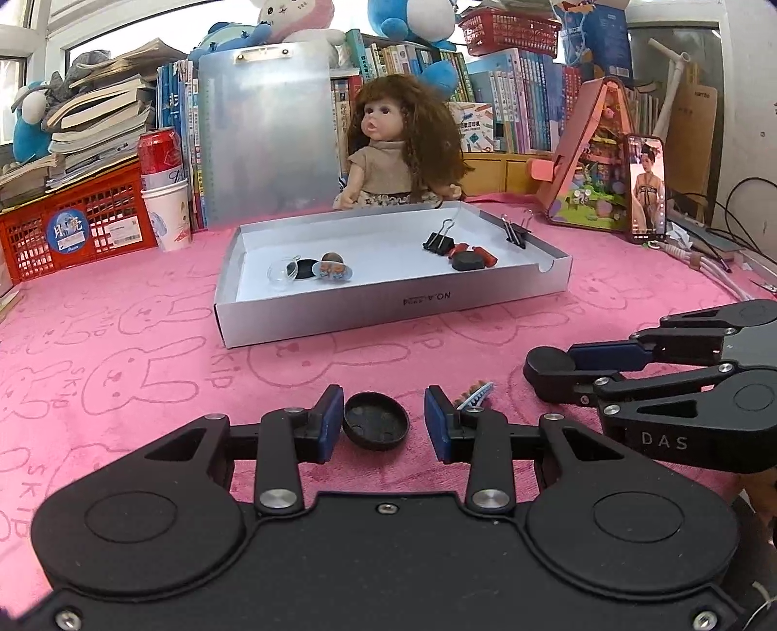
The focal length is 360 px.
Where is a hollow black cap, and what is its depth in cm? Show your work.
Location: (376, 421)
Endpoints: (372, 450), (380, 393)
Size in the image = √((380 - 372)² + (450 - 393)²) = 58 px
True size ≈ 2.8 cm
Distance = focal length · true size / size in the image = 360 · 2.8 / 58 = 17.4 cm
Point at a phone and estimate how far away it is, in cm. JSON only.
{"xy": [645, 187], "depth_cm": 42.2}
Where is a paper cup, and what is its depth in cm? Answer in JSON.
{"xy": [163, 194], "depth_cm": 42.8}
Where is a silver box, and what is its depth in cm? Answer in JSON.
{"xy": [389, 306], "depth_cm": 26.4}
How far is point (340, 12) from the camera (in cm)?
57.4
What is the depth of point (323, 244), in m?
0.432
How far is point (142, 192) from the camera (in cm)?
42.4
